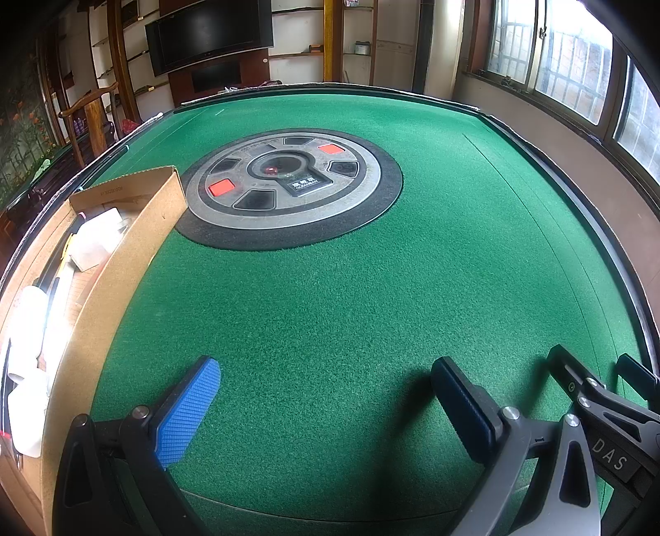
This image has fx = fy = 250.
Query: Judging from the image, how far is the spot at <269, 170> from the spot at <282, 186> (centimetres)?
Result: approx. 3.7 centimetres
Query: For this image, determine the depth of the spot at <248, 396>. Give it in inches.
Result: approx. 4.2 inches
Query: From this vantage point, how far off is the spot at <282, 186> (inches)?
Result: approx. 8.0 inches
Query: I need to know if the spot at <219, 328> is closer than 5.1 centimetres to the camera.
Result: no
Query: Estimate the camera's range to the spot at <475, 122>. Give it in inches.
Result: approx. 16.0 inches
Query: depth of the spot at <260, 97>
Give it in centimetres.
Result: approx. 47.2 centimetres
